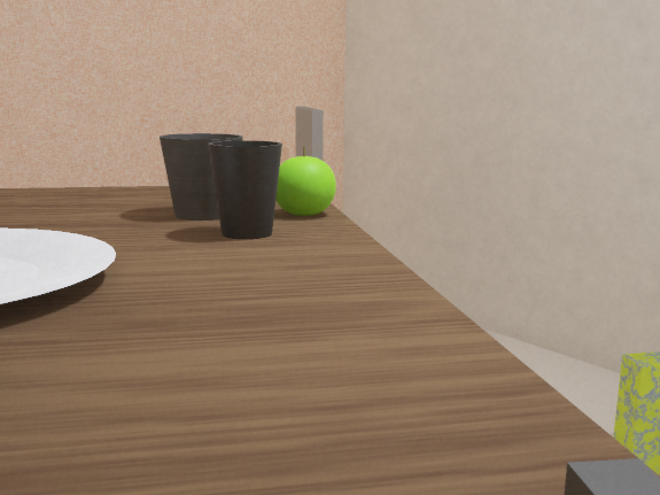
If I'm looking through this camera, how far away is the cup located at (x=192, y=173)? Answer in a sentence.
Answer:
The depth is 0.748 m.
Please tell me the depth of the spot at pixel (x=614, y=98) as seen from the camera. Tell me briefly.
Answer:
2.569 m.
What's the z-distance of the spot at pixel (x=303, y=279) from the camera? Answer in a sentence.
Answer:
The depth is 0.543 m.
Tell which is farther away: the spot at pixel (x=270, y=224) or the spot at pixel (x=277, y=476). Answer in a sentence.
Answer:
That's the spot at pixel (x=270, y=224).
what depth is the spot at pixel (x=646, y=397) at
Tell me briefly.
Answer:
Depth: 1.858 m.
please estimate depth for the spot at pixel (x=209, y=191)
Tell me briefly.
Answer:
0.757 m or so.
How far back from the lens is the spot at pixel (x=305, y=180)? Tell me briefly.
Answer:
0.764 m.
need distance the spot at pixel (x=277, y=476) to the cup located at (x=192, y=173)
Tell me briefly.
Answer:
About 0.516 m, straight-line.
